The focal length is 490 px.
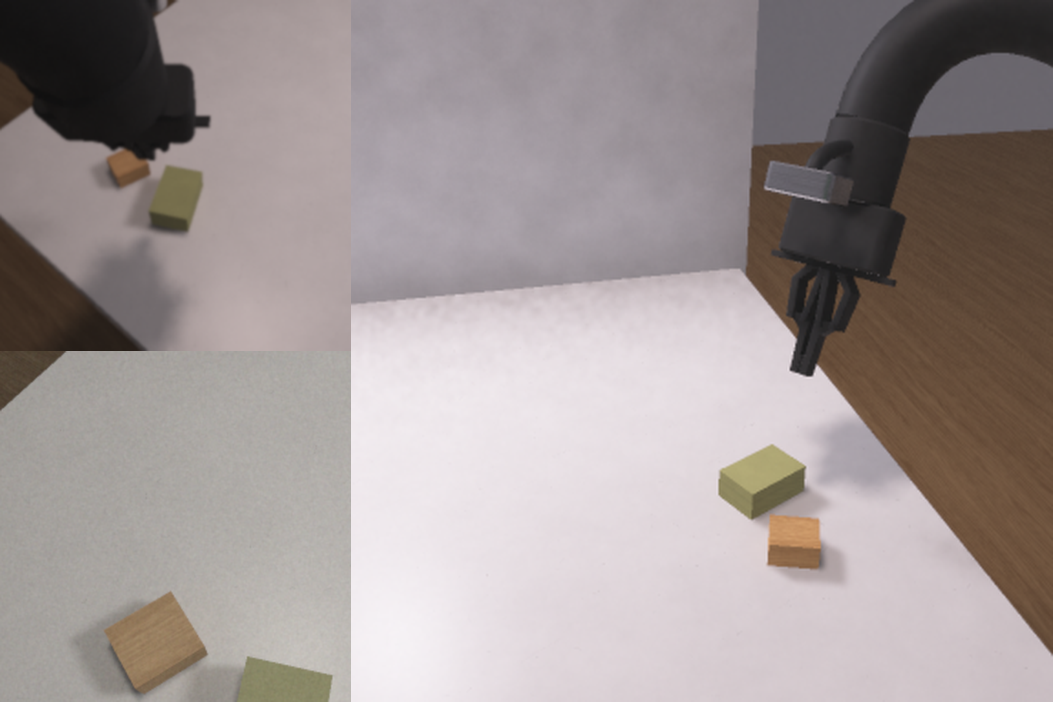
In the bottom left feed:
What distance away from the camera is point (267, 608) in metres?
0.30

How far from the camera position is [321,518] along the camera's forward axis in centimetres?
32.1

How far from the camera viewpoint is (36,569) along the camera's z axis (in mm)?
333

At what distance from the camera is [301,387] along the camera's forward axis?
37.1cm

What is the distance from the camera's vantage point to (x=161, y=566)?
12.65 inches
